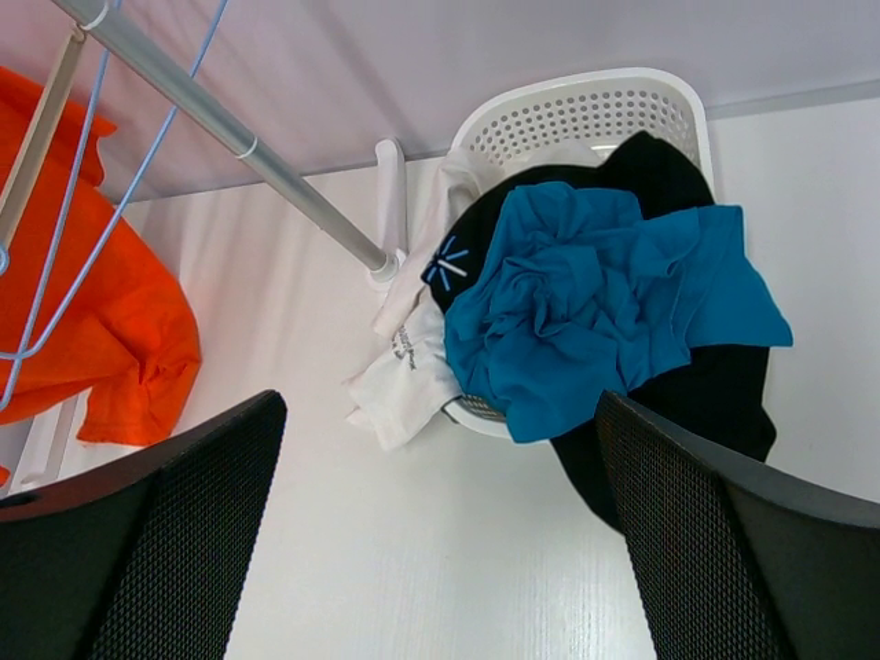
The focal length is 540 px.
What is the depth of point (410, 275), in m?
0.499
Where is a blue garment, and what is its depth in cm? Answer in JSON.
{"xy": [594, 299], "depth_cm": 42.8}
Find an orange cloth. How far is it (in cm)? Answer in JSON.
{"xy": [124, 343], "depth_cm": 68.9}
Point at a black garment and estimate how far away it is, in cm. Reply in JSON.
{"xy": [646, 165], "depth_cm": 45.6}
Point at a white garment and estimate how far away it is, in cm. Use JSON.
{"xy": [407, 384], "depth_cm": 47.9}
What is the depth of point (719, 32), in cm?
48.3
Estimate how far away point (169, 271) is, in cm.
78.0
